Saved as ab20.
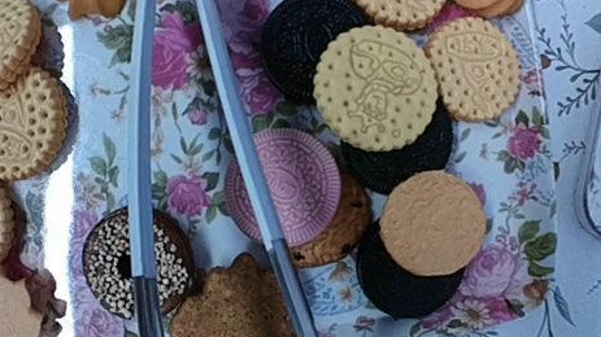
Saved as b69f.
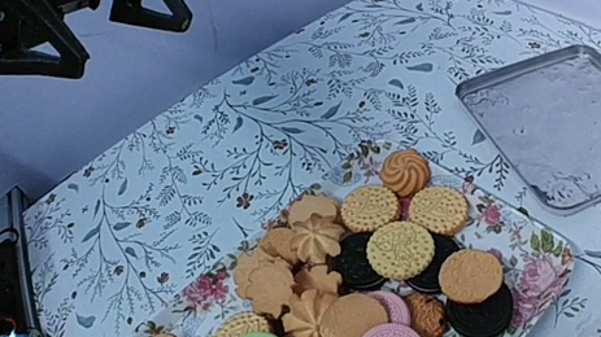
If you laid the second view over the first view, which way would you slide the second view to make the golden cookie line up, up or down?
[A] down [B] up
[B]
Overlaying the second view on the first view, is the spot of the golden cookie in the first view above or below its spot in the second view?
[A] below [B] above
[B]
